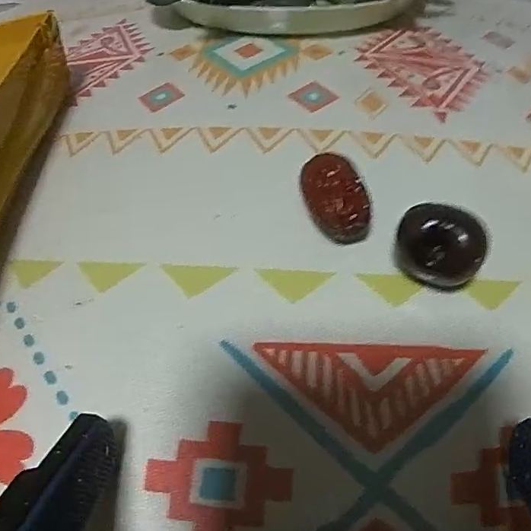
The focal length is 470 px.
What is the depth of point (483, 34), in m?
0.254
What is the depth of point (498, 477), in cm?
11.1
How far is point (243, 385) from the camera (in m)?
0.125
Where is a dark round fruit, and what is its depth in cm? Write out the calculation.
Location: (441, 240)
Opposite edges: (397, 231), (483, 259)
Span in pixels = √((483 − 397)² + (259 − 231)²) = 90 px
Actual span ≈ 2.7 cm
Distance = focal length × actual span / span in pixels = 470 × 2.7 / 90 = 14.1 cm
